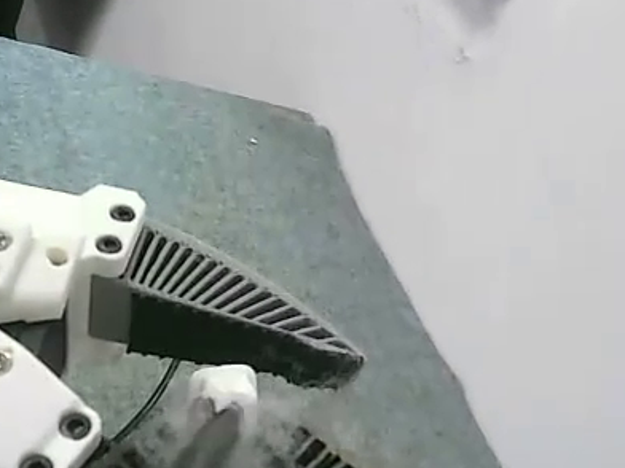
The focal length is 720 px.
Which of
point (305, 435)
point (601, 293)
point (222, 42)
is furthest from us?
point (222, 42)

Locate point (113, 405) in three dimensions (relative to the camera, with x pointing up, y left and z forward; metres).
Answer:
(-0.107, 0.124, 0.441)

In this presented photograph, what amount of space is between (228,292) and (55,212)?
1.73 inches

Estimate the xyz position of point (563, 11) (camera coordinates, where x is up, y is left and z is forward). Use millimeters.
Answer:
(179, -203, 608)

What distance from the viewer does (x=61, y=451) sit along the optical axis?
0.124 m

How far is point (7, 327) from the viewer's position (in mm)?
141

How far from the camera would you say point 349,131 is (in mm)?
798

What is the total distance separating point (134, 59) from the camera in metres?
1.267

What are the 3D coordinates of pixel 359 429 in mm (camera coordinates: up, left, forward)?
(-149, -36, 540)

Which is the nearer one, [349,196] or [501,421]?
[501,421]

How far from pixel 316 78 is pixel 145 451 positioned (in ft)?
2.536

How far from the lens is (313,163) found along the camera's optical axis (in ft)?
2.569

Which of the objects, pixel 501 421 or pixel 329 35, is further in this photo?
pixel 329 35

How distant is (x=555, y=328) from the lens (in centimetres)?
58.0

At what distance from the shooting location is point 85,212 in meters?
0.167

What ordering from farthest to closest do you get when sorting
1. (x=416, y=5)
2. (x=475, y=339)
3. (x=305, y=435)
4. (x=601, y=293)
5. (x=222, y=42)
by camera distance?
1. (x=222, y=42)
2. (x=416, y=5)
3. (x=475, y=339)
4. (x=601, y=293)
5. (x=305, y=435)

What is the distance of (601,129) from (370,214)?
0.833ft

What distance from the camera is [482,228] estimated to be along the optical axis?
2.117 feet

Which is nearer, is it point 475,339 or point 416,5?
point 475,339

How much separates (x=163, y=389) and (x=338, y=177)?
38.7cm

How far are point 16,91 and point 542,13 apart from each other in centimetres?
44.6

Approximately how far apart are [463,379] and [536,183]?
0.597 ft

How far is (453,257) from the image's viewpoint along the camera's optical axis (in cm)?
66.6
